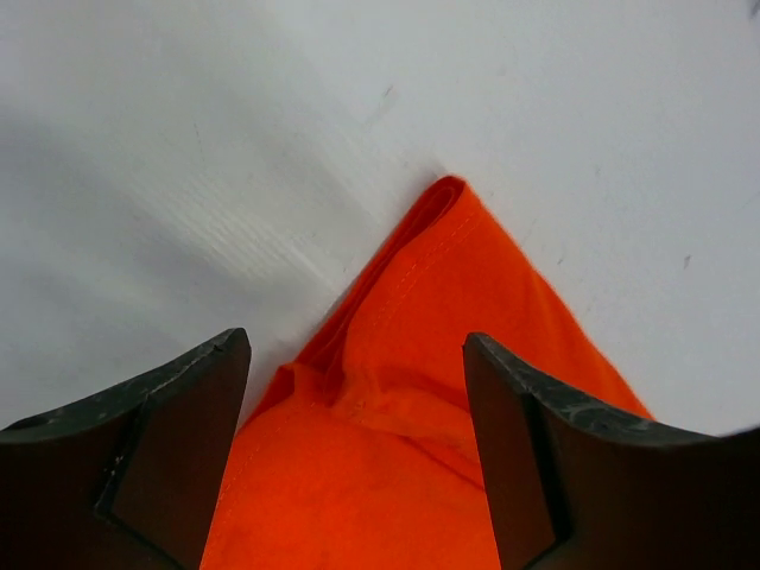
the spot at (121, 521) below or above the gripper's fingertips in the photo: below
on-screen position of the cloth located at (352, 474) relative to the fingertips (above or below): below
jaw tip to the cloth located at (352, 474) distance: 8.8cm
